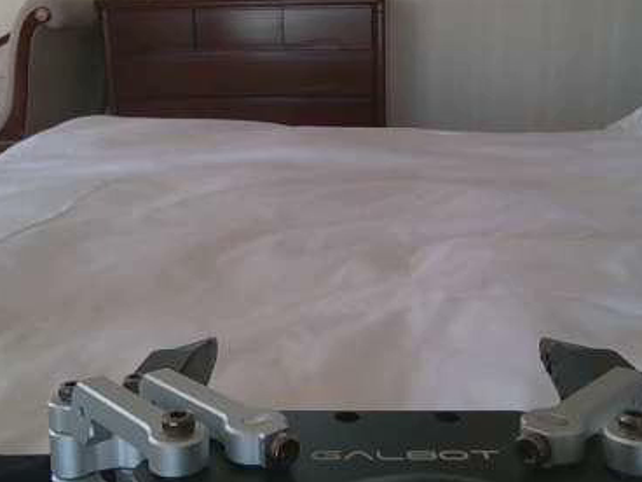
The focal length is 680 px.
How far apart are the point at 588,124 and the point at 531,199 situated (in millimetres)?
2570

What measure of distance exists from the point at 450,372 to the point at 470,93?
2843 millimetres

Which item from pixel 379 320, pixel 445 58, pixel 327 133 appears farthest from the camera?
pixel 445 58

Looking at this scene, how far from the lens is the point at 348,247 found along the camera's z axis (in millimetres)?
622

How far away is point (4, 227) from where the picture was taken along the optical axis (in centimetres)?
68.8

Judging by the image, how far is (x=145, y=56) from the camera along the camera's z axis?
272.6 cm

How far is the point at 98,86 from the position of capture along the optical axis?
10.074 feet

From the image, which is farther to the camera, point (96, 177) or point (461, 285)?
point (96, 177)

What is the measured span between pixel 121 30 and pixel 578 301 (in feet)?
8.502

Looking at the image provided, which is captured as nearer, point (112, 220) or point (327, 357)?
point (327, 357)

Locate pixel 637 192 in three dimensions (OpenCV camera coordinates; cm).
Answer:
(35.8, -5.4, 75.5)

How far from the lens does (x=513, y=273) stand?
1.707 feet

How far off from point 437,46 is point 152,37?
1.245 m

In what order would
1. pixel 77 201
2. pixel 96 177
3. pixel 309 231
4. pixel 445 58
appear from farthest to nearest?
pixel 445 58 → pixel 96 177 → pixel 77 201 → pixel 309 231

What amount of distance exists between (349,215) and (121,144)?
0.511 metres

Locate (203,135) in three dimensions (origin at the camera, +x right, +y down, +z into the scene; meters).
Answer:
(-0.189, -0.171, 1.102)

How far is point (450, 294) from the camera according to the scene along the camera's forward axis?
49.9 centimetres

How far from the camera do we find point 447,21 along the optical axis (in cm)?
298.9

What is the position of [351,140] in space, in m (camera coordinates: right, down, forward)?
(0.049, -0.160, 1.079)

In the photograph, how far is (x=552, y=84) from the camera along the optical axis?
118.94 inches

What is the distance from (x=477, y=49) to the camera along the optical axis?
9.887 feet

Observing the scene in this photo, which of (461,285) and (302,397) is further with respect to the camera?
(461,285)

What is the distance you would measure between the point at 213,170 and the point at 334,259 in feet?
1.116
